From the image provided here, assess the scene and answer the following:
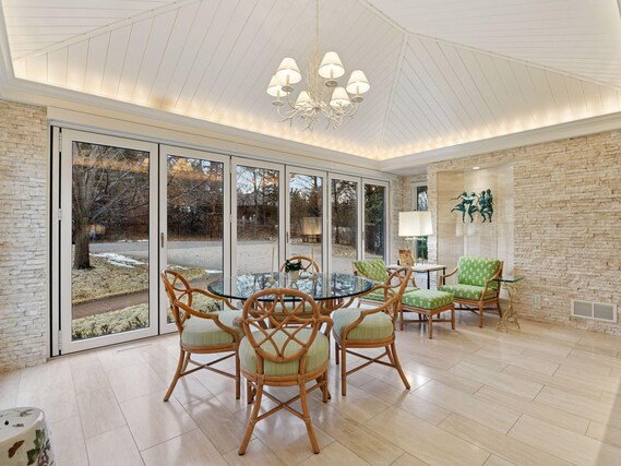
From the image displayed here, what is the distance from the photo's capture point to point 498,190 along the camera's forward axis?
5.25m

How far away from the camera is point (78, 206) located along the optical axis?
3.57m

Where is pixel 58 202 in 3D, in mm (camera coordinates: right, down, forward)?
(-2580, -313, 3438)

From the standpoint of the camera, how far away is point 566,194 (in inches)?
169

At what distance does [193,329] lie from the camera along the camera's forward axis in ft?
8.29

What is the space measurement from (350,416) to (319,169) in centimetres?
416

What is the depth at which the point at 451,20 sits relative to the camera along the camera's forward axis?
316 centimetres

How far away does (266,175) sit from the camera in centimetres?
502

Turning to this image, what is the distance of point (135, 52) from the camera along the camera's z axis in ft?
10.8

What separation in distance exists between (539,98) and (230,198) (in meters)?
4.30

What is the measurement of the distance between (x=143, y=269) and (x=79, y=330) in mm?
873

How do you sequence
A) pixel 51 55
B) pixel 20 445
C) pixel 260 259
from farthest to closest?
pixel 260 259
pixel 51 55
pixel 20 445

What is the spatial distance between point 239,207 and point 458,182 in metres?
3.93

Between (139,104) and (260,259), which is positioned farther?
(260,259)

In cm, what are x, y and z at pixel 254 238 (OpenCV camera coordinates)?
(-83, 8, 490)

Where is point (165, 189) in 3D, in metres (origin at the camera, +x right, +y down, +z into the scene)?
(-1.77, -0.53, 4.05)

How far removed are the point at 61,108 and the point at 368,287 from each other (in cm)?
348

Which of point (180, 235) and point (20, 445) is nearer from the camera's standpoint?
point (20, 445)

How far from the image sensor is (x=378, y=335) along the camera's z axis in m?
2.58

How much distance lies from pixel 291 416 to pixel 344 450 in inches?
20.0

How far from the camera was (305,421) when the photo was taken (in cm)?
205

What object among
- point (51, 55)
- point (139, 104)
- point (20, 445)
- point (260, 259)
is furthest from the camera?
point (260, 259)
